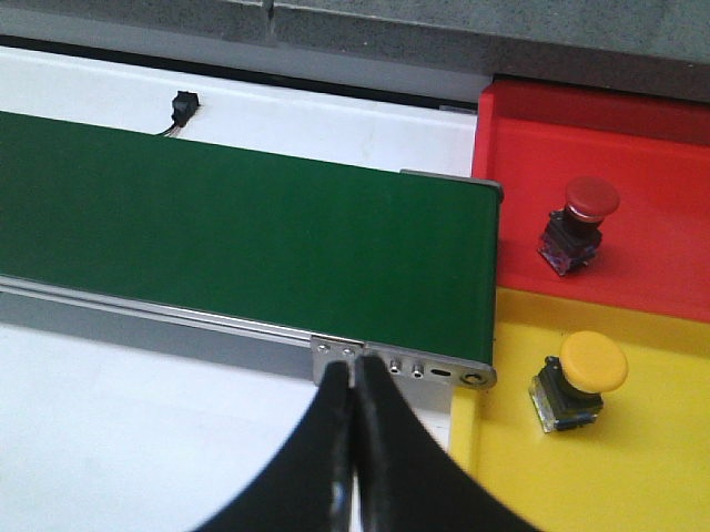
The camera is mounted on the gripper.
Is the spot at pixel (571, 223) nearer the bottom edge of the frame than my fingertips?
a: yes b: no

b

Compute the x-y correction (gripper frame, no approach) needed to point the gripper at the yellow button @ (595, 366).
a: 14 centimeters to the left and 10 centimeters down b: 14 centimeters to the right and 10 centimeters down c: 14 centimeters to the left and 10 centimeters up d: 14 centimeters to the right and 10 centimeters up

b

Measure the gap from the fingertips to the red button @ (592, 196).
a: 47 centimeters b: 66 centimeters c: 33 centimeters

c

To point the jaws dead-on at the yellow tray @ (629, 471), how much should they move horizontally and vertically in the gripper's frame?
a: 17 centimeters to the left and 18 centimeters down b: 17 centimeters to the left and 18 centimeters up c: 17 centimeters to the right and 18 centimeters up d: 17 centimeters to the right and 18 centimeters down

d

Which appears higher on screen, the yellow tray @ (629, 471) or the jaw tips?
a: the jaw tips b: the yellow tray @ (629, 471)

a

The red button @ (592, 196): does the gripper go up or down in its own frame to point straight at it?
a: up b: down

b

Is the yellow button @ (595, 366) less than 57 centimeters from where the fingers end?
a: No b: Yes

b

